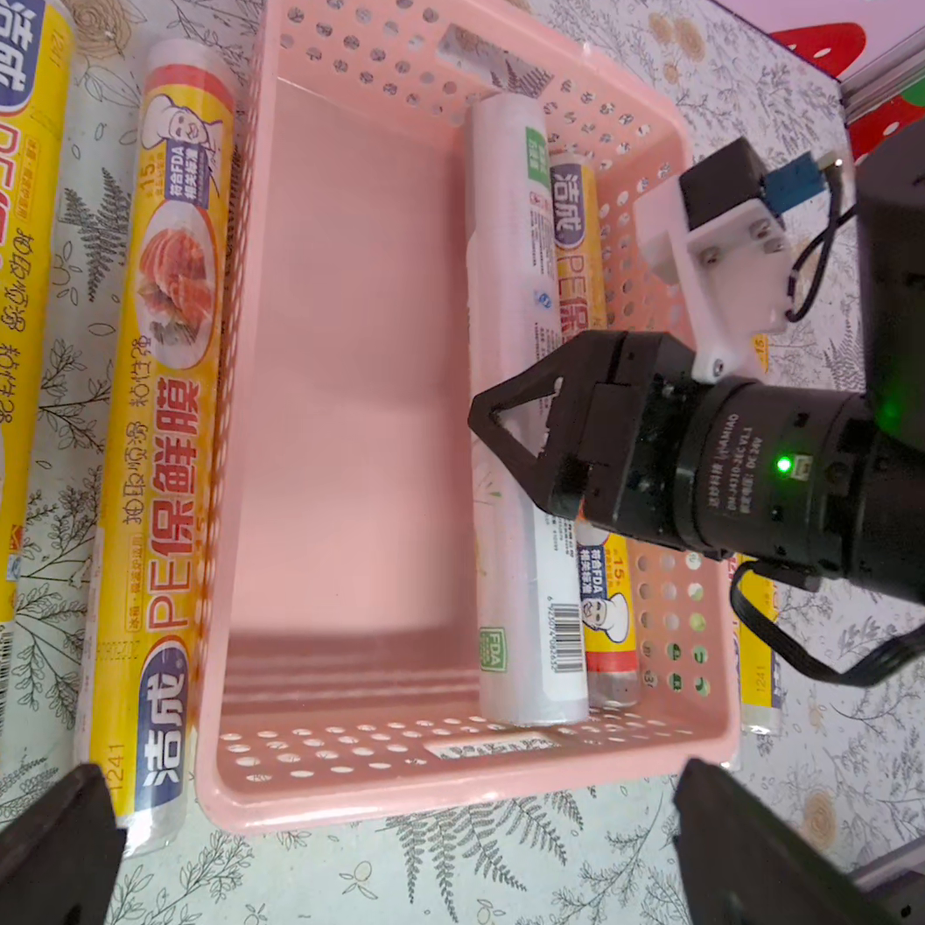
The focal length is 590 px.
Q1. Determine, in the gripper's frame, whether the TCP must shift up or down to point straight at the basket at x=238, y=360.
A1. Up

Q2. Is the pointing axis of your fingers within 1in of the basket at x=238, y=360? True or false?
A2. False

